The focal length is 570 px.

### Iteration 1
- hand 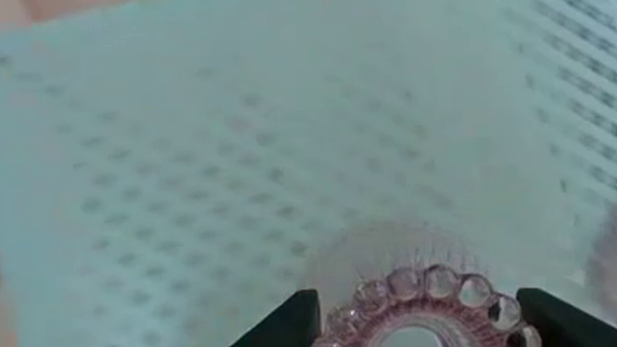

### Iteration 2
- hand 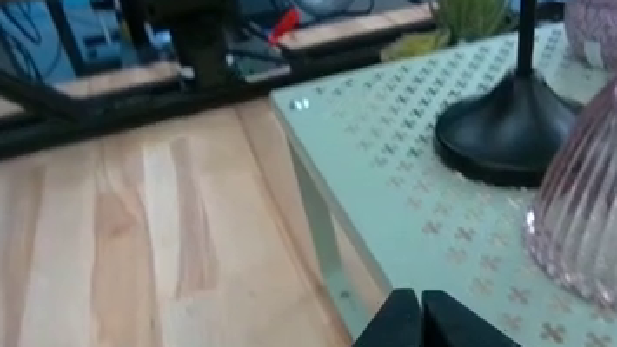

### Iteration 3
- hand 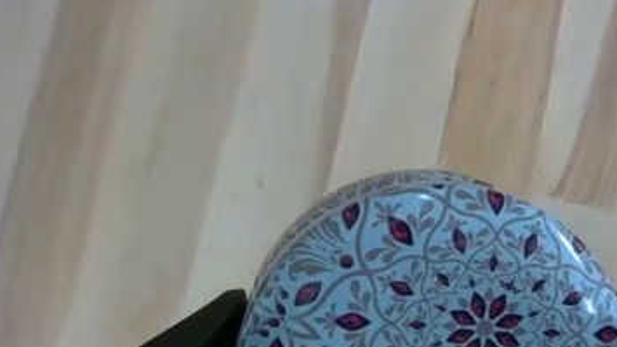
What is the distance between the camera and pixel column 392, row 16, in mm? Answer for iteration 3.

About 254 millimetres

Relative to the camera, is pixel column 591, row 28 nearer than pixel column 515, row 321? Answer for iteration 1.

No

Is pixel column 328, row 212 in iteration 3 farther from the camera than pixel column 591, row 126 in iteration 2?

No

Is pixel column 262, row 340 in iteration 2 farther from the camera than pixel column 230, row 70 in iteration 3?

Yes

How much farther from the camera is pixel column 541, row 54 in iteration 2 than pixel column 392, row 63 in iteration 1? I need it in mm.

49 millimetres

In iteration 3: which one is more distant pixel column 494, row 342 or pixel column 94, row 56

Pixel column 94, row 56

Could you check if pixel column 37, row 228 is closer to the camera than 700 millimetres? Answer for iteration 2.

Yes

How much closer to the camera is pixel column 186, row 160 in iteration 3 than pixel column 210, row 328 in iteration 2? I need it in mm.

111 millimetres

